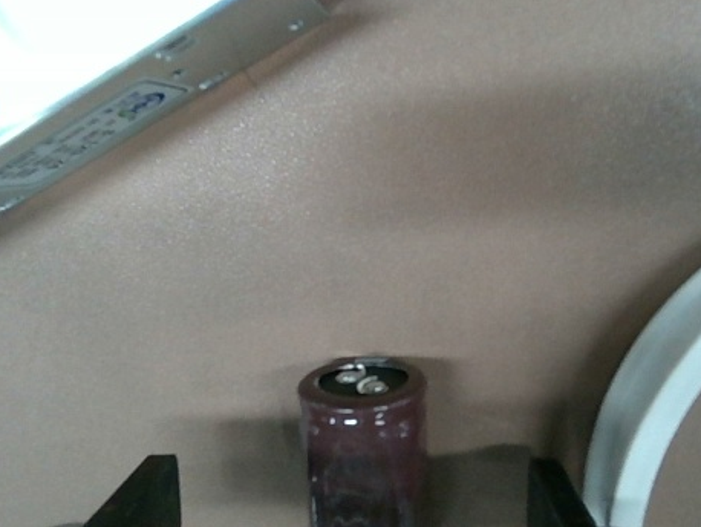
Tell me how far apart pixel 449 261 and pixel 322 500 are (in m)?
0.06

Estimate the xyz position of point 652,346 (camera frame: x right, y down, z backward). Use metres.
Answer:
(0.069, 0.019, -0.129)

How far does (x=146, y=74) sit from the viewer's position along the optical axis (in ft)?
0.39

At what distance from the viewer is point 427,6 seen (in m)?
0.13

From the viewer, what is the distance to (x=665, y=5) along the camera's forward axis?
0.408 feet

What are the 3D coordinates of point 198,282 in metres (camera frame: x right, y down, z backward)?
(-0.039, 0.005, -0.157)

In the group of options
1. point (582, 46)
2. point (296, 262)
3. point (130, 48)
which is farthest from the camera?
point (296, 262)

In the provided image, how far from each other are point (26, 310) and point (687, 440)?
17.7 centimetres

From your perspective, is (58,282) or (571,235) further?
(58,282)

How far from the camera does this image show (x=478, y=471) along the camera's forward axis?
0.15 m

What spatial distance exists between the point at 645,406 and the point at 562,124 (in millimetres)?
65

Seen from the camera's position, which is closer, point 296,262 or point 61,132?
point 61,132

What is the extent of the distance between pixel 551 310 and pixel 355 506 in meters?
0.07

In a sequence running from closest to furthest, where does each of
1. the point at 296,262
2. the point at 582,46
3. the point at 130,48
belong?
the point at 130,48 → the point at 582,46 → the point at 296,262

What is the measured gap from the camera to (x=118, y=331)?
0.16 m

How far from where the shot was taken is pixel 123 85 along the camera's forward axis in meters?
0.12

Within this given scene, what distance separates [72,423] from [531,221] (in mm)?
137

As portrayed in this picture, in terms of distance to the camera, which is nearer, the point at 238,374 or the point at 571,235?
the point at 571,235

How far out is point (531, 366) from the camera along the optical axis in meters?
0.14

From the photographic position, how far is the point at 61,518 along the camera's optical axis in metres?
0.18

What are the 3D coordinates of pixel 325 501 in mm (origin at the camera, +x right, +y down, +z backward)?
(-6, 54, -135)

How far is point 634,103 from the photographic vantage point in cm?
12.9

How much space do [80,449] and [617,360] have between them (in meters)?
0.15
